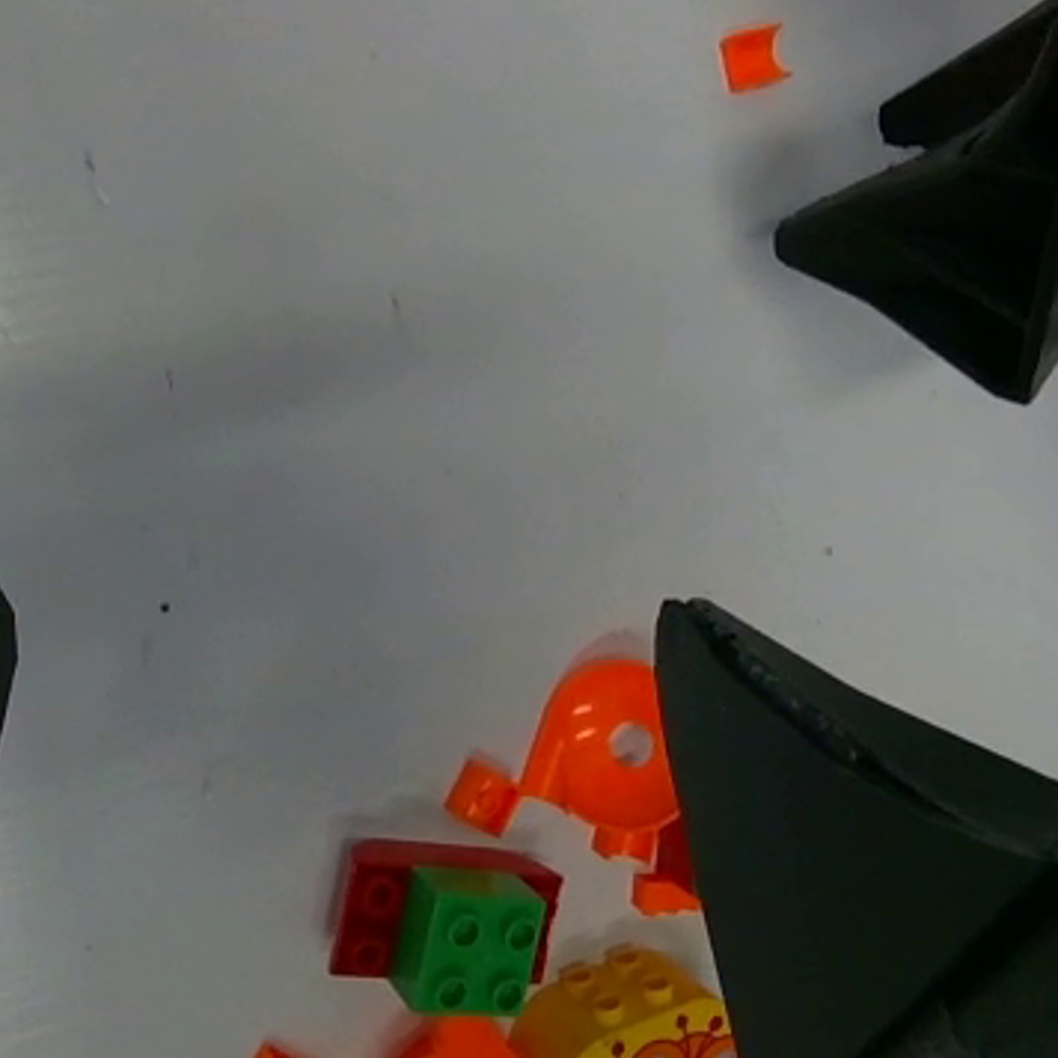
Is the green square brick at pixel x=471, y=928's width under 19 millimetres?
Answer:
No.
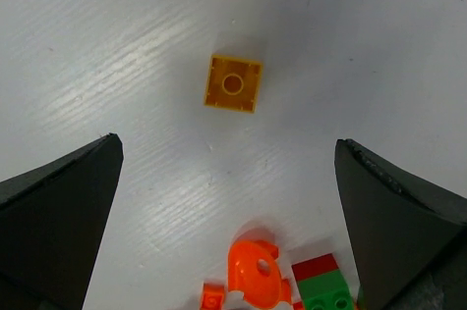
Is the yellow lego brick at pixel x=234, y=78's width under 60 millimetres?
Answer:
Yes.
